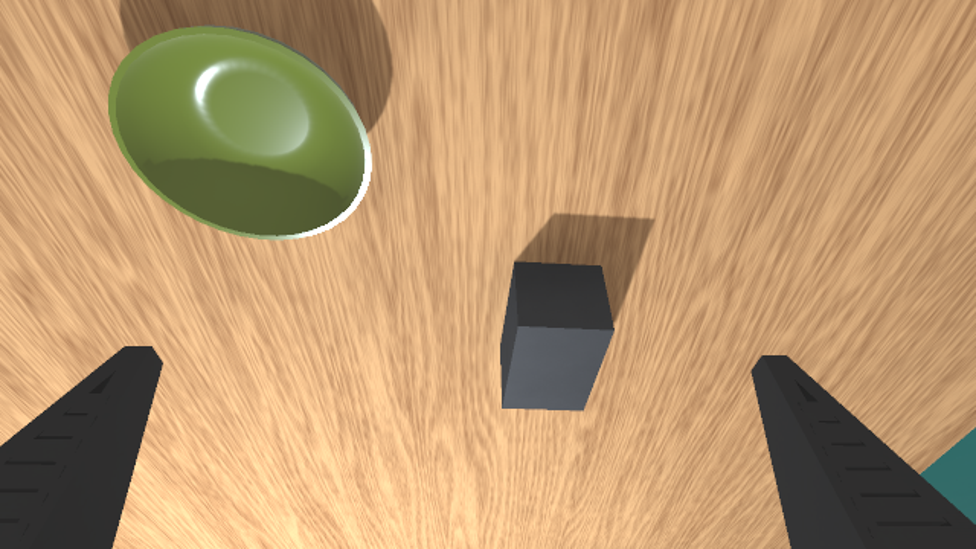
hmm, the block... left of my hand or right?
Right
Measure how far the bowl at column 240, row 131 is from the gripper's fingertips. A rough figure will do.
Approx. 245 mm
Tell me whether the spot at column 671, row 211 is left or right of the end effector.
Right
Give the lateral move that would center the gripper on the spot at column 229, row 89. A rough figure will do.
115 mm to the left
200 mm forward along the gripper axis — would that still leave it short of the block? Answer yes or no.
No
